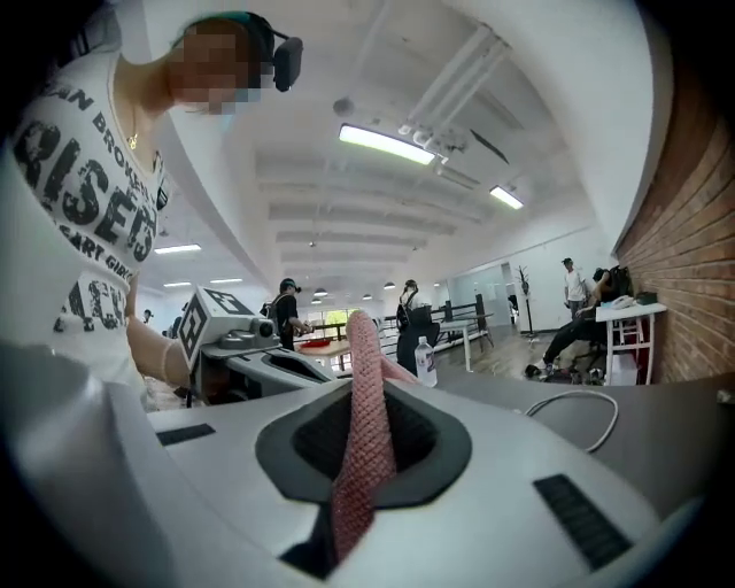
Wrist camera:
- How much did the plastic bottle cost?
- Can't tell from the photo.
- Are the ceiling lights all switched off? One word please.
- No
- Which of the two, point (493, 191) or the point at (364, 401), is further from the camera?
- point (493, 191)
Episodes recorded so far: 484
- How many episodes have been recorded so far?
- 484 episodes
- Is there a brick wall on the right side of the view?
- Yes, there is.
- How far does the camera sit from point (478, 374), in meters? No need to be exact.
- roughly 0.6 meters
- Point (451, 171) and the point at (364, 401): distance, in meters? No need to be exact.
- roughly 2.9 meters
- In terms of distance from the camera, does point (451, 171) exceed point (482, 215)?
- nope
